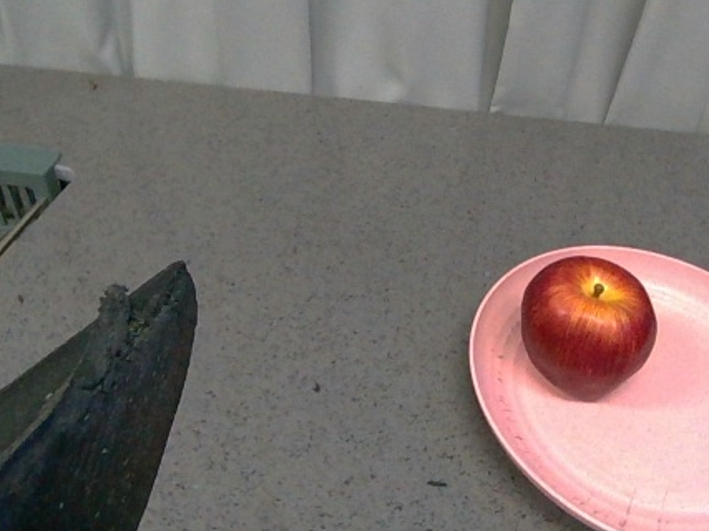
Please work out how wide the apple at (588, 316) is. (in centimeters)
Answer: 7.9 cm
